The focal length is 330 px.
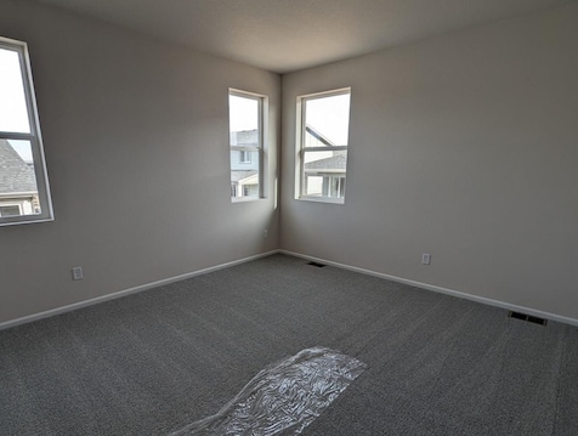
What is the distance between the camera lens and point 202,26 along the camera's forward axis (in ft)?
10.0

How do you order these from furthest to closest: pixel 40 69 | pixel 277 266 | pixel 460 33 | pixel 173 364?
pixel 277 266, pixel 460 33, pixel 40 69, pixel 173 364

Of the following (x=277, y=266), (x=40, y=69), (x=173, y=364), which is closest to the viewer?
(x=173, y=364)

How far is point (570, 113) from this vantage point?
2.86m

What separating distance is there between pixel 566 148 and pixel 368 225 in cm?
189

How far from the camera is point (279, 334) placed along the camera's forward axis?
2.61m

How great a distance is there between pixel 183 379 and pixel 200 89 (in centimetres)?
308

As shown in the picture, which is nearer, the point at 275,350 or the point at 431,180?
the point at 275,350

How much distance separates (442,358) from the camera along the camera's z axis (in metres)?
2.34

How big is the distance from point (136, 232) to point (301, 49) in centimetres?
264

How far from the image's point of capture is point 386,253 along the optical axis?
397 cm

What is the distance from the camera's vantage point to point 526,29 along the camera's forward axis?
9.82ft

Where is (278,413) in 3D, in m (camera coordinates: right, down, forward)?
(-0.06, 1.10, 1.74)

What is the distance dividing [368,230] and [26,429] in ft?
11.8

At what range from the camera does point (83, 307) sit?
295 centimetres

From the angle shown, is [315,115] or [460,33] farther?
[315,115]

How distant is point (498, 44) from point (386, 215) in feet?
6.02

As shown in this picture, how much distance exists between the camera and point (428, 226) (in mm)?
3647

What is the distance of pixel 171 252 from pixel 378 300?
2340 millimetres

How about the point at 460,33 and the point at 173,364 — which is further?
the point at 460,33

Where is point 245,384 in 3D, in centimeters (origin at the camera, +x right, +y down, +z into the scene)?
(-28, 106, 197)

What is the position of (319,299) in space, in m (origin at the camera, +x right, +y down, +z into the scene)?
(0.31, 0.86, 3.35)

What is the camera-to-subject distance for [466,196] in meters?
3.39
